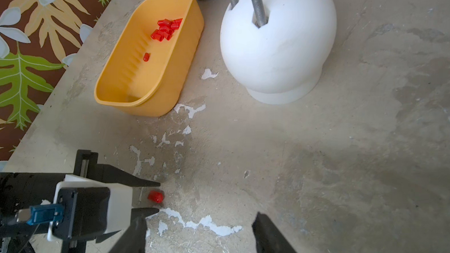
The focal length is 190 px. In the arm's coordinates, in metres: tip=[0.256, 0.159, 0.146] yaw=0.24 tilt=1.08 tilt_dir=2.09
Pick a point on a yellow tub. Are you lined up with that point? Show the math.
Yellow tub: pixel (139, 86)
Going straight down, the gripper lands at: (260, 236)
Gap right in the picture ≈ -0.209 m
Gap up in the picture ≈ 0.253 m
Picture right, in the arm's axes = (cos(yaw), sin(yaw)) = (cos(0.24), sin(0.24)) = (0.971, 0.238)
Picture up, in the arm's axes = (-sin(yaw), cos(yaw)) = (-0.238, 0.971)
Move = gap right × picture right + gap up × picture up = -0.209 × (0.971, 0.238) + 0.253 × (-0.238, 0.971) = (-0.263, 0.196) m
New position = tip + move = (0.256, 0.159) + (-0.263, 0.196) = (-0.007, 0.355) m
Length of the move = √((-0.263)² + 0.196²) = 0.328 m
Lined up (within 0.02 m)? 0.328 ≥ 0.02, so no
